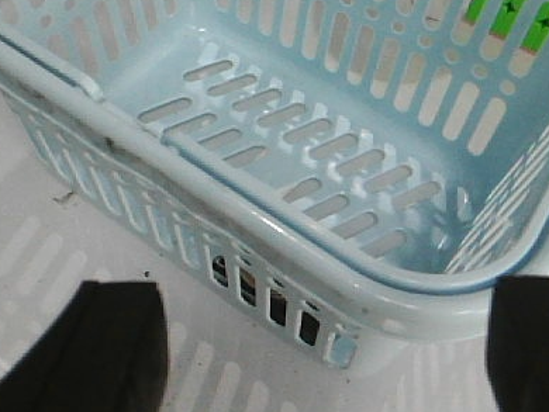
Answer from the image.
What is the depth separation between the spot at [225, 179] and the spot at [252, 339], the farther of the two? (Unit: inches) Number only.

6.5

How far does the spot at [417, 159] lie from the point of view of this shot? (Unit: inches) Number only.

18.5

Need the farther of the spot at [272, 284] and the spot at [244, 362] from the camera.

spot at [244, 362]

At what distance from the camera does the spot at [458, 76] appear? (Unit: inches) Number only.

16.1

